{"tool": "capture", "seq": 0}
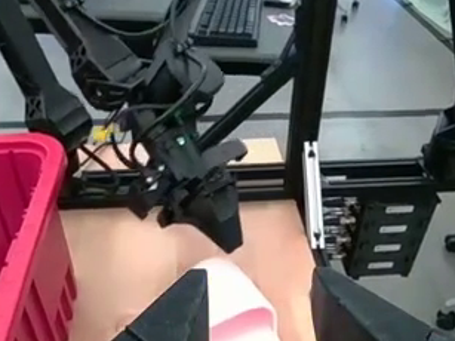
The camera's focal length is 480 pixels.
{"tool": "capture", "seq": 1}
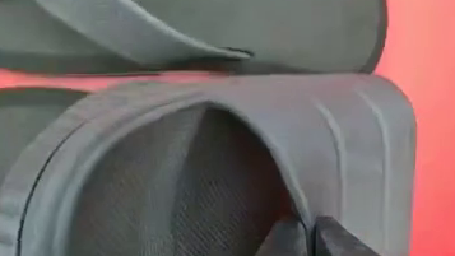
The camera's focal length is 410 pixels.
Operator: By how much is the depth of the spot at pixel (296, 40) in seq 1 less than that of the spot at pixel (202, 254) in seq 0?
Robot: 16 inches
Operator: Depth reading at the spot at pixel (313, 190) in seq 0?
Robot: 27 inches
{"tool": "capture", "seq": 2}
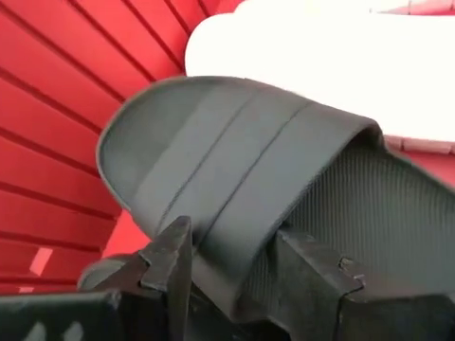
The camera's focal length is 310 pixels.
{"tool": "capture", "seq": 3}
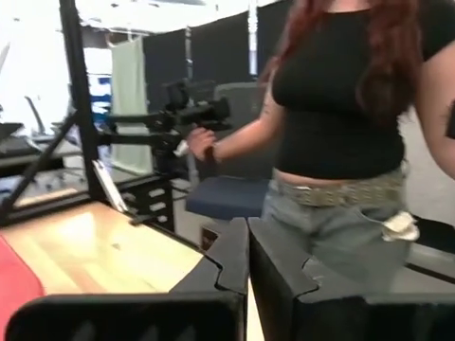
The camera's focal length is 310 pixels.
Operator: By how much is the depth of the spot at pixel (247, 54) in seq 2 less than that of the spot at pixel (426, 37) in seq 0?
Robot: 144 inches
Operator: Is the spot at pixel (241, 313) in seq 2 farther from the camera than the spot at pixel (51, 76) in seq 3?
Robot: nope
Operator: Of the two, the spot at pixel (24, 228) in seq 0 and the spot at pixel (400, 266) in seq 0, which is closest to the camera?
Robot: the spot at pixel (24, 228) in seq 0
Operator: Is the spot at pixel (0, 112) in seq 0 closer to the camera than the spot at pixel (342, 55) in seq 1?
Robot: nope
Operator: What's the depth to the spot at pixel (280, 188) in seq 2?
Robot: 4 inches
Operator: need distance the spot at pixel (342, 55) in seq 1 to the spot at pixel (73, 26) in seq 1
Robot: 6 inches
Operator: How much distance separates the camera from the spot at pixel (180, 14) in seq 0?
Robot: 47 inches
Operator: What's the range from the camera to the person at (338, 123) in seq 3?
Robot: 28 inches
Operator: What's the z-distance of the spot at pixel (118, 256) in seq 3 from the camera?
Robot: 21 inches
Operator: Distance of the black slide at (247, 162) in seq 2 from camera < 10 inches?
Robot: yep
